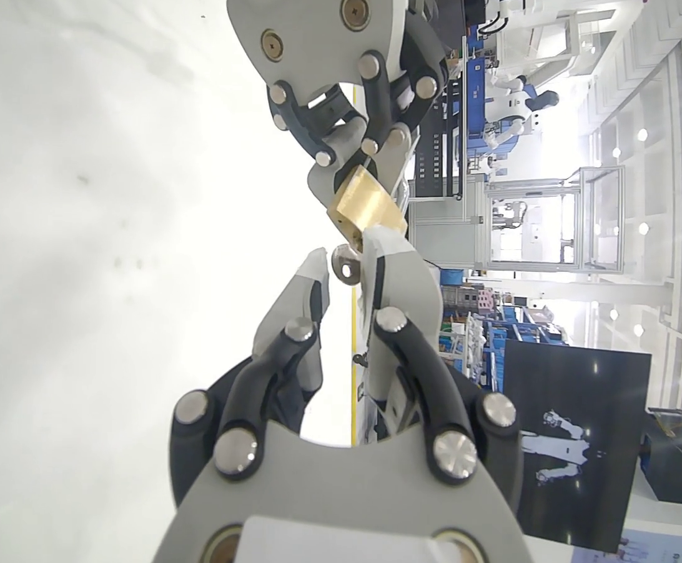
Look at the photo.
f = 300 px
[request] Depth to pixel <604, 176>, please. (Unit: meters) No need to be exact.
[reply] 2.53 m
[request] Between pixel <92, 419> and the padlock at <366, 205>, what's closest to the camera?
[reply] the padlock at <366, 205>
[request] For this image, determine the depth of pixel <290, 112>. (Unit: meters) No need to be exact.
[reply] 0.13 m
[request] Which of these two is further from the camera: pixel <161, 215>, pixel <484, 199>?
[reply] pixel <484, 199>
[request] For this image, determine the depth of pixel <91, 37>. (Unit: meters) No need to be exact.
[reply] 0.17 m
[request] Say the depth of pixel <561, 507>. (Unit: meters) No need to be exact.
[reply] 2.00 m
